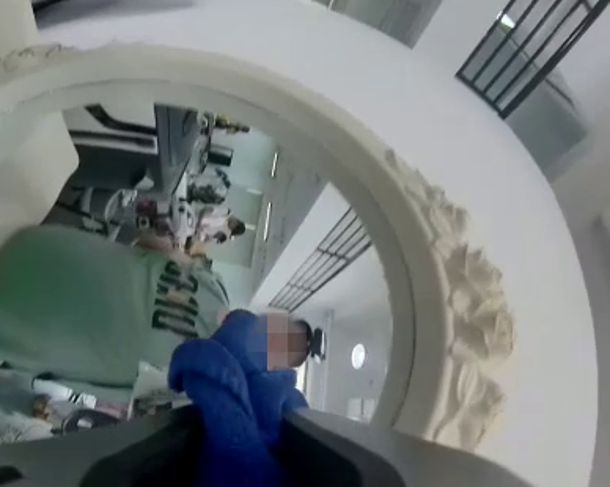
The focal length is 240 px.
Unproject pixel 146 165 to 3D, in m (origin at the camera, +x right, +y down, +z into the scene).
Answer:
(-0.609, -0.342, 0.819)

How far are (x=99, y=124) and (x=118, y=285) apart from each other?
2.001ft

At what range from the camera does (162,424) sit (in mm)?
58

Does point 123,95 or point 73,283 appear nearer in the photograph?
point 123,95

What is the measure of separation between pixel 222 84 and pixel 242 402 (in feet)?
1.08

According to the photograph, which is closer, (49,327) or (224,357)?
(224,357)

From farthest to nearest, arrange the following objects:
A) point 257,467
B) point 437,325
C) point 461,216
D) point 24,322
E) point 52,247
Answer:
point 52,247
point 24,322
point 461,216
point 437,325
point 257,467

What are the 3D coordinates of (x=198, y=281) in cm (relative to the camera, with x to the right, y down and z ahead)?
(-31.2, 10.9, 64.9)

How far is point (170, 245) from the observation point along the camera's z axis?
2.137 feet

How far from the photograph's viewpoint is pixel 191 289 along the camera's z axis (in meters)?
0.61

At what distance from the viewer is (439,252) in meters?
0.21

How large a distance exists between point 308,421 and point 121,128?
98.7 cm

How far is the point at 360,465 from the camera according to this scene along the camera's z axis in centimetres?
5.1

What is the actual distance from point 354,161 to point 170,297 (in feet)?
1.81

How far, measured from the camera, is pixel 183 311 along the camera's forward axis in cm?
56.0

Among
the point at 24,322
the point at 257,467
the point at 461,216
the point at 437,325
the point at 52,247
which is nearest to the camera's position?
the point at 257,467

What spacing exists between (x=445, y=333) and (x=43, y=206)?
3.114 ft

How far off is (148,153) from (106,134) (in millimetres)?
176

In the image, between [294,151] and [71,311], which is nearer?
[294,151]

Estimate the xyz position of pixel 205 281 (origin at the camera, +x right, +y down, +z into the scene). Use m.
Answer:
(-0.299, 0.112, 0.668)

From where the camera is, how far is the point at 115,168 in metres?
0.80

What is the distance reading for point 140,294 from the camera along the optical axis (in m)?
0.50

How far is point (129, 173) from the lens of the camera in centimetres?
83.9
